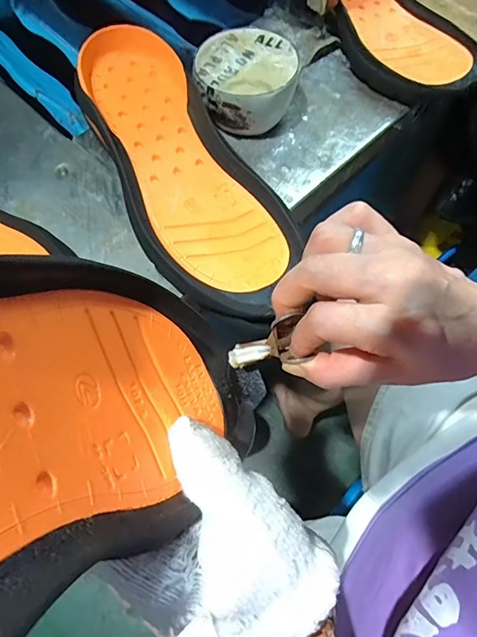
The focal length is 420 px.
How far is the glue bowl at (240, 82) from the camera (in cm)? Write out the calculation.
Edge pixels: (246, 27), (246, 136)
Actual span ≈ 11.6 cm
Span in pixels = 136 - 27 = 109 px
Distance from the camera = focal length · actual span / span in pixels = 420 · 11.6 / 109 = 44.7 cm
